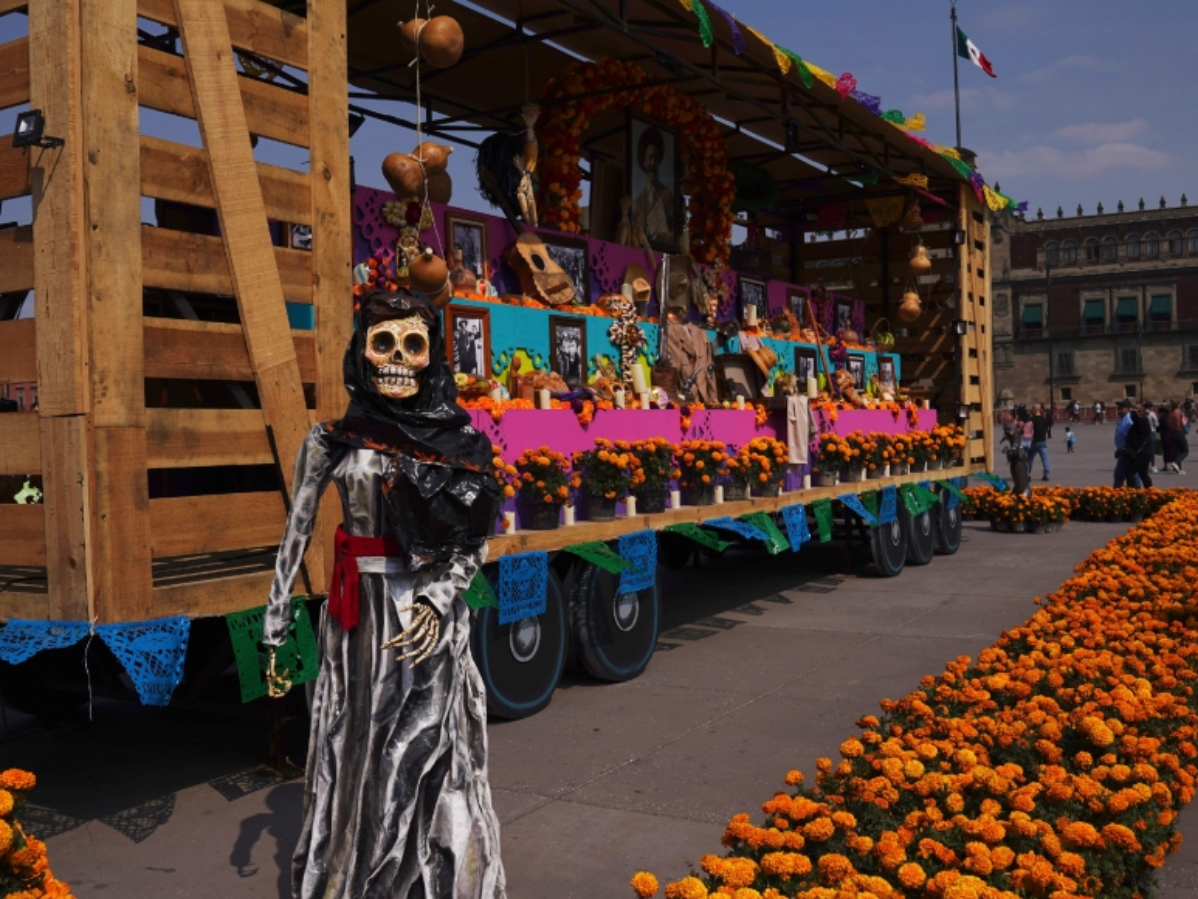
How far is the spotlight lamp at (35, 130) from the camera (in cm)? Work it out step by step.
Edge pixels: (11, 142), (65, 142)
Real size ~ 20.5 cm
Size in pixels = 65 - 11 = 54 px
Focal length ~ 1140 px
Distance from the camera = focal length * real size / size in pixels = 1140 * 20.5 / 54 = 432.8 cm
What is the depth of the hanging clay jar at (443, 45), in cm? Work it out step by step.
Edge pixels: (442, 15), (442, 69)
Real size ~ 28.4 cm
Size in pixels = 69 - 15 = 54 px
Distance from the camera = focal length * real size / size in pixels = 1140 * 28.4 / 54 = 599.6 cm
